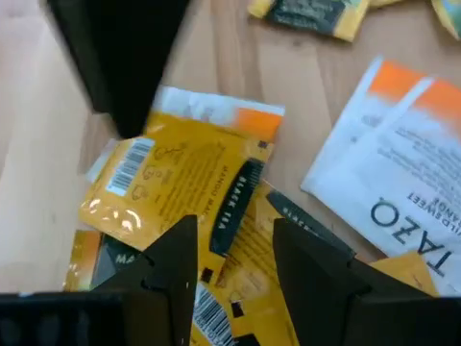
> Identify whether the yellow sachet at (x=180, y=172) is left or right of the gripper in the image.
left
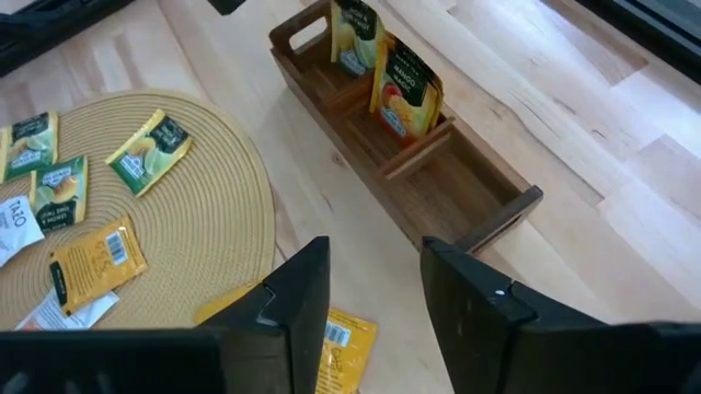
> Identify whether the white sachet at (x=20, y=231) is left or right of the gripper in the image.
left
